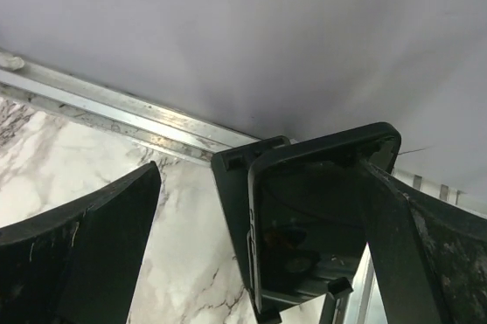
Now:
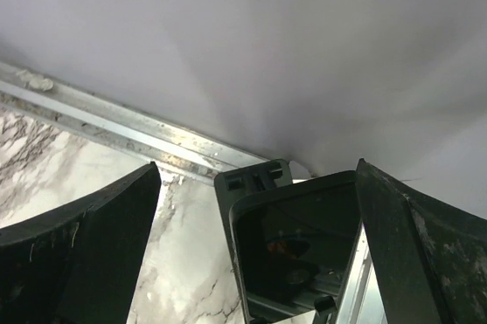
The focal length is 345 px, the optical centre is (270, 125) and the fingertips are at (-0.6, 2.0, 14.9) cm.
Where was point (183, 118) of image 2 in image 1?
[172, 99]
